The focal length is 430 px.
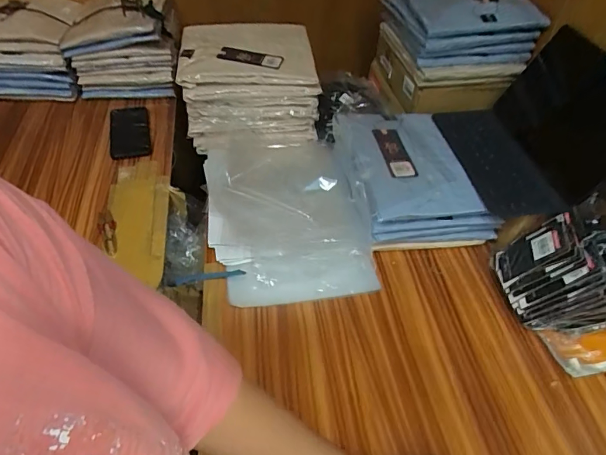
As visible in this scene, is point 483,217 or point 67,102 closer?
point 483,217

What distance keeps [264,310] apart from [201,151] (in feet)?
1.264

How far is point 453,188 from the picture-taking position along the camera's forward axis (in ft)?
2.249

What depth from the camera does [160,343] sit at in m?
0.315

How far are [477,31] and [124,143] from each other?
2.589 feet

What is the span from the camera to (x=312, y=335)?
2.011 ft

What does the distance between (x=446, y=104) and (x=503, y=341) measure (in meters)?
0.472

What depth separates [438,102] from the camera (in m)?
0.861

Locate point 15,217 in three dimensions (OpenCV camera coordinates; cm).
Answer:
(-14.2, -0.5, 20.7)

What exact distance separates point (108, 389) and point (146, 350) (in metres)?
0.084

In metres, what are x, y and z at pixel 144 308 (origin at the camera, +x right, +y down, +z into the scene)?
(-0.115, 0.059, 0.308)

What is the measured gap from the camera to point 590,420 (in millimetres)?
558

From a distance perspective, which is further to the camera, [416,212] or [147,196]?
[147,196]

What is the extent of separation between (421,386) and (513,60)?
2.090 feet

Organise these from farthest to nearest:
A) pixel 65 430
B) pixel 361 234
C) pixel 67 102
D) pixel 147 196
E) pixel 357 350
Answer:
pixel 67 102
pixel 147 196
pixel 361 234
pixel 357 350
pixel 65 430

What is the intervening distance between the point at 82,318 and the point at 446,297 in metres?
0.561

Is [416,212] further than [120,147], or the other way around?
[120,147]

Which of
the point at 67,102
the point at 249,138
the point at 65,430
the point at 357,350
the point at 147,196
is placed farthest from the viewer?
the point at 67,102

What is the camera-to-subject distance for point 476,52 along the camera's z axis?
2.680 feet

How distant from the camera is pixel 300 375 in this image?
58.2 centimetres

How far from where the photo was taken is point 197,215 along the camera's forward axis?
0.838 m

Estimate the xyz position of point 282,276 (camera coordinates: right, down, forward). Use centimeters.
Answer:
(-3.2, 7.4, 65.2)

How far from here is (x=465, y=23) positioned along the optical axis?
782 mm
